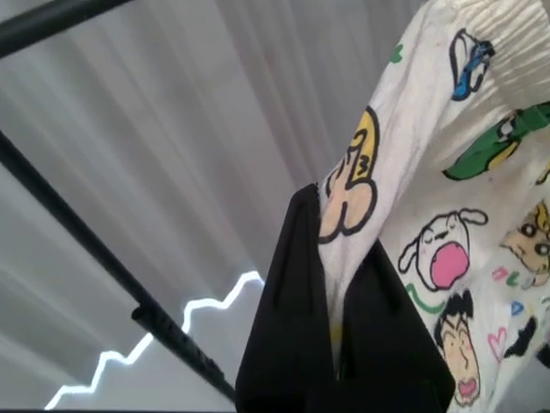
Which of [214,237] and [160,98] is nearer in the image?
[160,98]

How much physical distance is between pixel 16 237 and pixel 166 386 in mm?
648

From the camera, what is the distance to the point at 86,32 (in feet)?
2.971

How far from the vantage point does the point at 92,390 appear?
1312mm

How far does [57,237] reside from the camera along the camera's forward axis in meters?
1.148

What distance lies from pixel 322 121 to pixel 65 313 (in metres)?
1.115

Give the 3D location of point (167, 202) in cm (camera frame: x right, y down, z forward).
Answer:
(-35.7, -1.3, 126.7)

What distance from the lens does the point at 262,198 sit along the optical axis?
1.459 metres

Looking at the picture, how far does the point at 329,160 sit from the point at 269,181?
0.262m

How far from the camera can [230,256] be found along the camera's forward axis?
59.24 inches

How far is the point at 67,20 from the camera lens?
36.1 centimetres

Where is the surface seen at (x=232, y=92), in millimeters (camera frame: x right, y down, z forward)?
(-130, -347, 1164)

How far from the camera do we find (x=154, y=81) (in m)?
1.044

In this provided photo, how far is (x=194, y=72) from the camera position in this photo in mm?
1082

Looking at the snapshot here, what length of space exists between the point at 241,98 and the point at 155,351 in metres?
0.921

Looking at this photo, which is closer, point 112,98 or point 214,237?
point 112,98

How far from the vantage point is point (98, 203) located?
1.162m

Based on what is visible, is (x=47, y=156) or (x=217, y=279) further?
(x=217, y=279)

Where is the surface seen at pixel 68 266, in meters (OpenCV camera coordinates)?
(-0.656, 0.191, 1.214)

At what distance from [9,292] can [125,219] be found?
0.395 meters

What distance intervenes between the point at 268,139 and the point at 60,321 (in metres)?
0.947
